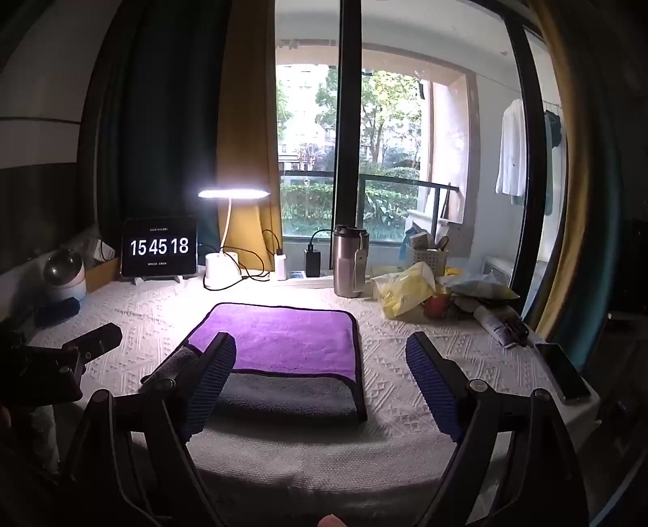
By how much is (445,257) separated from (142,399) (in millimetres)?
672

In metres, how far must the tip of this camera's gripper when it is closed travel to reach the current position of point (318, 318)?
0.37

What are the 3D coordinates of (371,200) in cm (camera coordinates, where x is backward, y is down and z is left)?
(-248.4, -66.4, -53.1)

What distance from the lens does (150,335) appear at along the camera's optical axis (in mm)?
380

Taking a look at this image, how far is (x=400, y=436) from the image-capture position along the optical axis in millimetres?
226

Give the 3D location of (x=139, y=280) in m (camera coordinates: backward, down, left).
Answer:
(-0.576, 0.044, 0.516)

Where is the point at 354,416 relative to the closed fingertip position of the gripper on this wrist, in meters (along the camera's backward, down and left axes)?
(-0.114, 0.134, -0.037)

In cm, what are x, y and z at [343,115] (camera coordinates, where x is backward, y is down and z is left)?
(-68.4, -47.0, -7.3)

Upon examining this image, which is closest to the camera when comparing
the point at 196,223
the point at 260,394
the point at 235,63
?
the point at 260,394

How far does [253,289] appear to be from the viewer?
2.026 ft

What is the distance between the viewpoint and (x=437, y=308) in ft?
1.59

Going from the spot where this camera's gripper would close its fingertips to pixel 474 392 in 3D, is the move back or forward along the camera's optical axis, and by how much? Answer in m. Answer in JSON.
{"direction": "back", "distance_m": 0.062}

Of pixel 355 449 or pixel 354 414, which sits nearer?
pixel 355 449

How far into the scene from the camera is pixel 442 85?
6.719 feet

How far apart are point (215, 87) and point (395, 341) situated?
0.76 metres

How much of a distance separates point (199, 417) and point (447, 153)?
290.3 centimetres

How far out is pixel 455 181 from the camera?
2.17 metres

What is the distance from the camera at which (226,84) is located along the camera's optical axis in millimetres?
505

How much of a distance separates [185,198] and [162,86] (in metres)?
0.38

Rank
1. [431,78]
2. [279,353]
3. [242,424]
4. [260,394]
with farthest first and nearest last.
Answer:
[431,78] → [279,353] → [260,394] → [242,424]

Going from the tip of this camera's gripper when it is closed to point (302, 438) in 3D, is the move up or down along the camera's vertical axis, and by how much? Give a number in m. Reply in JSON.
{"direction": "down", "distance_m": 0.156}

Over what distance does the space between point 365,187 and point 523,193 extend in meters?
1.50

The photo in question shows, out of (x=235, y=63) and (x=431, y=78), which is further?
(x=431, y=78)

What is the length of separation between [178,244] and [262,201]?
28.3 centimetres

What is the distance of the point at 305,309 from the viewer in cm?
53.4

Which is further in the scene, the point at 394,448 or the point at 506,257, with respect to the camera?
the point at 506,257

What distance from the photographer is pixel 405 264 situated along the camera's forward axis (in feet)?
2.24
